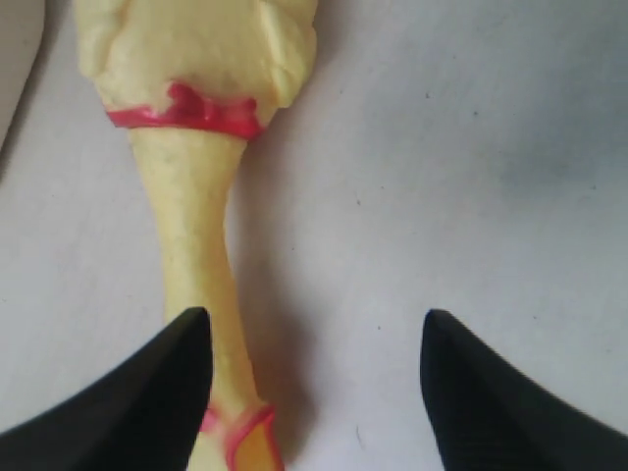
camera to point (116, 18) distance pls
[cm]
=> Looks like 13.7 centimeters.
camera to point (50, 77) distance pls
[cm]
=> Looks like 22.7 centimeters.
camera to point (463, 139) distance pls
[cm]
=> Looks like 17.9 centimeters.
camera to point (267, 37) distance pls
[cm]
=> Looks like 15.3 centimeters.
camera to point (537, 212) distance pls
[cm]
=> Looks like 17.2 centimeters.
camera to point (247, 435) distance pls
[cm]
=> Looks like 15.1 centimeters.
